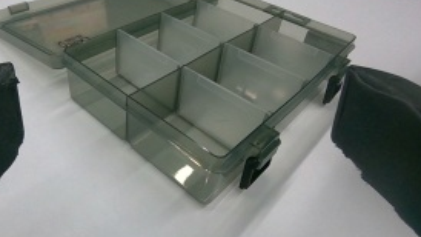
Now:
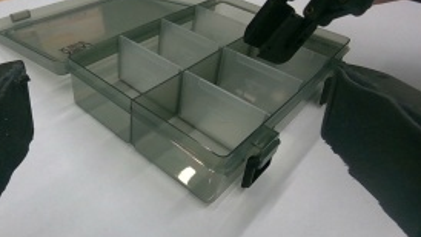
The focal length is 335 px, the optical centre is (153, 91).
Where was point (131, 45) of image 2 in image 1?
[129, 39]
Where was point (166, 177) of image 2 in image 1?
[162, 177]
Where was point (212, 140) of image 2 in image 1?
[211, 139]
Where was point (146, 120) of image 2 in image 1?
[142, 118]
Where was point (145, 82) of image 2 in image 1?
[143, 77]
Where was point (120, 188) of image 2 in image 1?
[114, 187]
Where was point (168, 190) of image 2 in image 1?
[163, 189]
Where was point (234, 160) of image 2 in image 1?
[232, 161]
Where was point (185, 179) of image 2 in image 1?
[181, 179]
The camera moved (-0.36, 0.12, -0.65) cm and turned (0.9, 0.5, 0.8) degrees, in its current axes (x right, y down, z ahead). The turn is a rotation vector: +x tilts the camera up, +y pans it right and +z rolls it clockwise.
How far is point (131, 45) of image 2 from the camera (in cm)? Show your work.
Same point in image 1: (129, 39)
Lens distortion: small
Corrected for the turn = (129, 39) rotated by (-0.9, -0.5, -0.8) degrees = (125, 45)
Shift in x = 125 - 131 = -6 px, too small to triangulate
Depth ~ 25.3 cm
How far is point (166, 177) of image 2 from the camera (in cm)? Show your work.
Same point in image 1: (162, 177)
Lens distortion: small
Corrected for the turn = (162, 177) rotated by (-0.9, -0.5, -0.8) degrees = (160, 182)
Shift in x = 160 - 166 = -6 px, too small to triangulate
Depth ~ 20.5 cm
